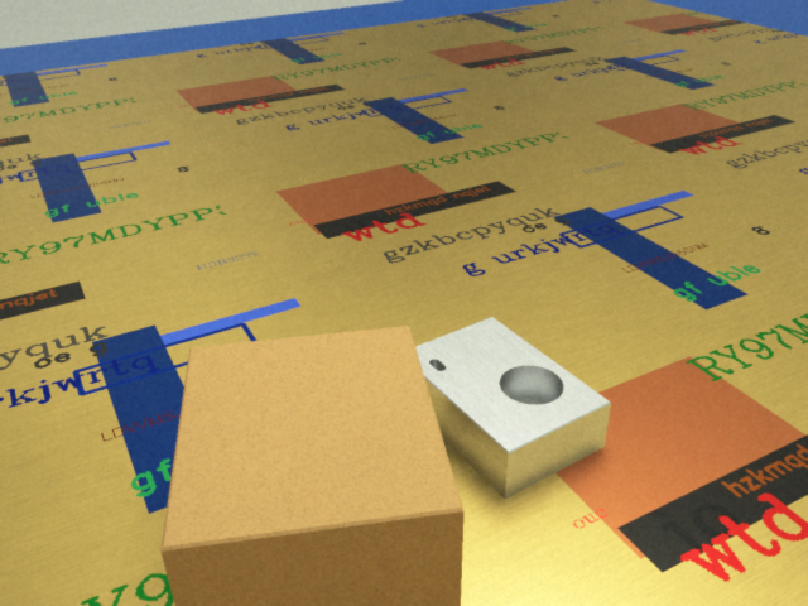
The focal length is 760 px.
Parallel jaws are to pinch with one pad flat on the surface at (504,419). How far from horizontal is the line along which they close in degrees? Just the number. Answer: 90
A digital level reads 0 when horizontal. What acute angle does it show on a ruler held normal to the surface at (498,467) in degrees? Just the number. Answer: 0
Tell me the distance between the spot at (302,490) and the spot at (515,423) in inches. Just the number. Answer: 4.0
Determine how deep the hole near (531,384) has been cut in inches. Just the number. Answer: 0.7
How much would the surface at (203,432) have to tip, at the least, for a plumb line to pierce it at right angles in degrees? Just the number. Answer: 0
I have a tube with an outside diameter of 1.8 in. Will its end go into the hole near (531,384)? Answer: no
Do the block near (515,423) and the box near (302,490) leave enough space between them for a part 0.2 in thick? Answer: yes
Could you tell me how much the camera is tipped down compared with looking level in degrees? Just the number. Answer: 32
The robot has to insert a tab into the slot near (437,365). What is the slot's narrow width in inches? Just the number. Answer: 0.2
